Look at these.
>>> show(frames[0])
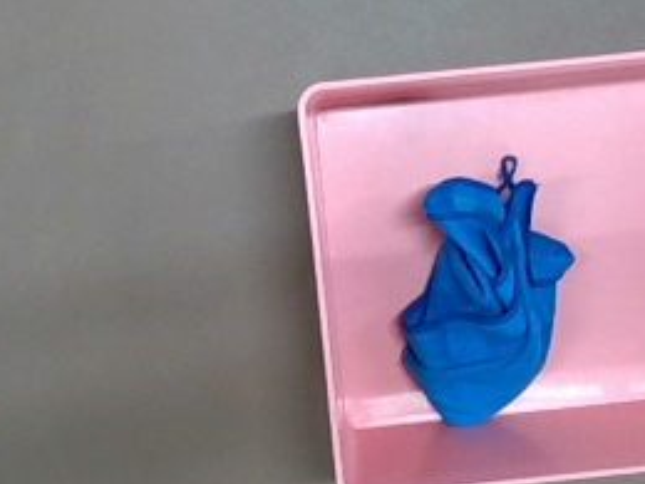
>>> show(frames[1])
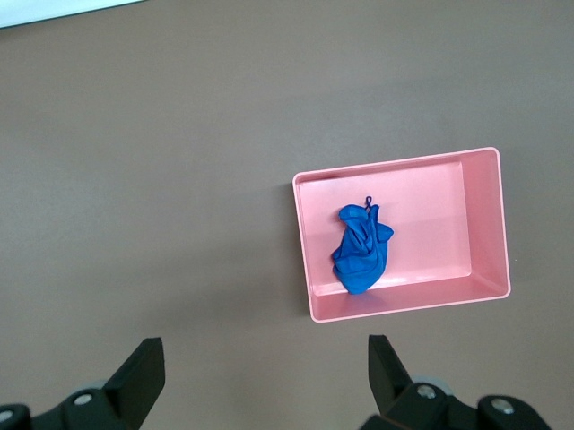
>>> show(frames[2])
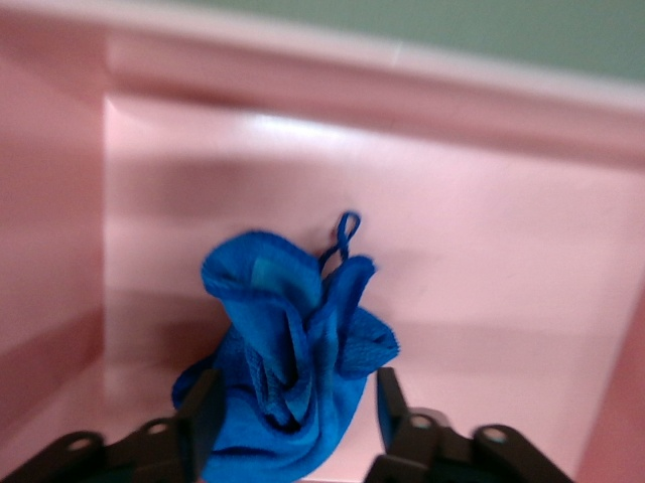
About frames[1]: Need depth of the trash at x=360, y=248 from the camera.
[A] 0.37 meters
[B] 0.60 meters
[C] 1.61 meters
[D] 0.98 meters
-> B
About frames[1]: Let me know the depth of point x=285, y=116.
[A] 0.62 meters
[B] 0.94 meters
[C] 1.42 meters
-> A
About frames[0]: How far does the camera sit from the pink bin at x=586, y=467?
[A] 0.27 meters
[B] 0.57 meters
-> B
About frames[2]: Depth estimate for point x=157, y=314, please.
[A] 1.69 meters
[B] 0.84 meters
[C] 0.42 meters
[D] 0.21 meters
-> D
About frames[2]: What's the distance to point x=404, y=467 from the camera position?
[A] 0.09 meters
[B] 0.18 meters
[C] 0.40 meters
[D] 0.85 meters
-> A
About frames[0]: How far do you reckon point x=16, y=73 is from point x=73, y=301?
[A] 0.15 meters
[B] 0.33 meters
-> A
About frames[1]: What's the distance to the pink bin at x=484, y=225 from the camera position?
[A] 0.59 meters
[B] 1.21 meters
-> A
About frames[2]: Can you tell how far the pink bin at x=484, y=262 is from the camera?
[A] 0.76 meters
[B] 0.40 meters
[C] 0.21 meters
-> C
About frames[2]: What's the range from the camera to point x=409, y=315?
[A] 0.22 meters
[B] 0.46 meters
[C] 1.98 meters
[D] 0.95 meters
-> A
